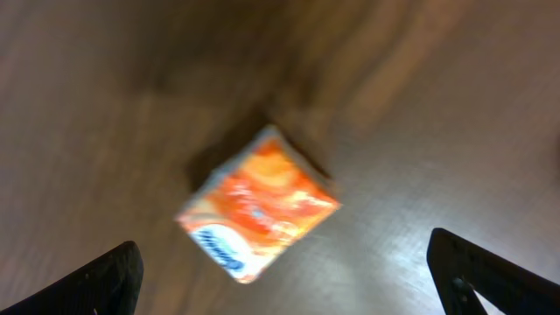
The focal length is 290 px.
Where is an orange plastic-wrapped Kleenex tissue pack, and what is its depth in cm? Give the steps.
Pixel: (263, 200)
Opposite edges: (204, 251), (307, 163)
Size in pixels = √((307 − 204)² + (251 − 163)²) = 135 px
Real size ≈ 7.1 cm
Depth = focal length × real size ÷ size in pixels = 290 × 7.1 ÷ 135 = 15.3 cm
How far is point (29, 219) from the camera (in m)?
0.198
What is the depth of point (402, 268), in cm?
17.6
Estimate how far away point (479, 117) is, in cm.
15.3
